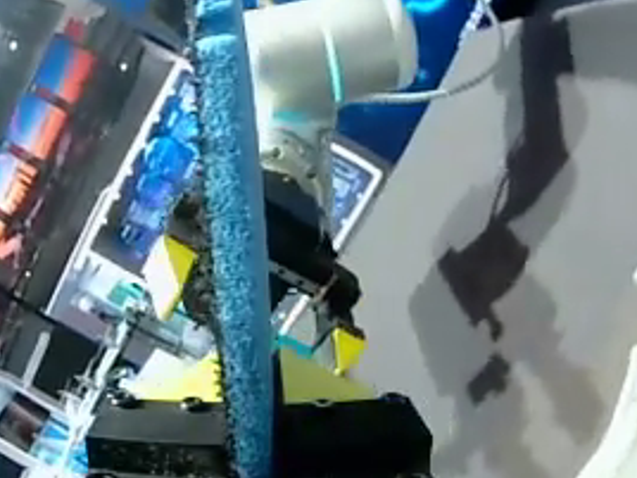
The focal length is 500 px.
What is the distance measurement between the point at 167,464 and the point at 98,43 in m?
6.281

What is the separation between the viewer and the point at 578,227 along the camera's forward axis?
431 mm

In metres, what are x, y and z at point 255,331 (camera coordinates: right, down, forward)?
(-0.009, 0.014, 0.075)

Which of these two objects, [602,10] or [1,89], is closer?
[602,10]

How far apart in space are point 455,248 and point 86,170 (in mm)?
5891

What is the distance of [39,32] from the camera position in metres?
5.110

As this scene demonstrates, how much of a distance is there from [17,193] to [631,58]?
21.494 feet

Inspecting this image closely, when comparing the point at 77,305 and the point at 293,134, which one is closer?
the point at 293,134

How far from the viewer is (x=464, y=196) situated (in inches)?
26.31

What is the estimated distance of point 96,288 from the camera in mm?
6039

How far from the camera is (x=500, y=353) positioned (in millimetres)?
457

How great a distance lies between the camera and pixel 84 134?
18.127ft

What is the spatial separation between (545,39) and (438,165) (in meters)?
0.269

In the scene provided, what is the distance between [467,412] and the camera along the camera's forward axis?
1.498ft

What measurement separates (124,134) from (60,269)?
1.948 m

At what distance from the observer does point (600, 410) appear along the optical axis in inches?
12.44

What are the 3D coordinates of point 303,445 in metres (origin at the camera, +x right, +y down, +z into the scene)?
(-0.002, 0.034, 0.078)

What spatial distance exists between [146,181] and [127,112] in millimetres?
882

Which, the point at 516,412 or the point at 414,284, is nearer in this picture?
the point at 516,412

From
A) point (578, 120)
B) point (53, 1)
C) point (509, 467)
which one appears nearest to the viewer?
point (509, 467)

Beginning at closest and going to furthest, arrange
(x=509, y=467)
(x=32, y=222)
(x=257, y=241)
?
(x=257, y=241), (x=509, y=467), (x=32, y=222)

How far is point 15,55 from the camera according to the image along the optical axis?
5.054 meters

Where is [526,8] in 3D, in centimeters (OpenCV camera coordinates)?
(108.2, -112.5, 220.2)
